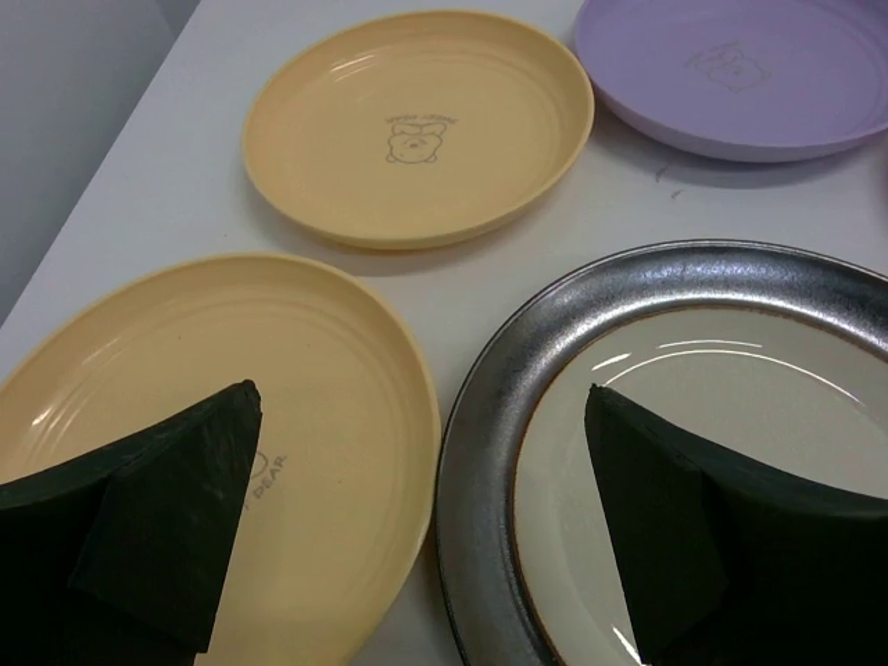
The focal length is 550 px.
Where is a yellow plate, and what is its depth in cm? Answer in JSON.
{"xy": [414, 131], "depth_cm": 32.9}
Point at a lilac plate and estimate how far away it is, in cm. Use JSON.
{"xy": [729, 79], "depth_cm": 32.6}
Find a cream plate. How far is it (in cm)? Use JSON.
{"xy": [772, 387], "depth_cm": 22.4}
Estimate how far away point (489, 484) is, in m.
0.197
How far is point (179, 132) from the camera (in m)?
0.358
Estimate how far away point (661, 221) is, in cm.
27.7
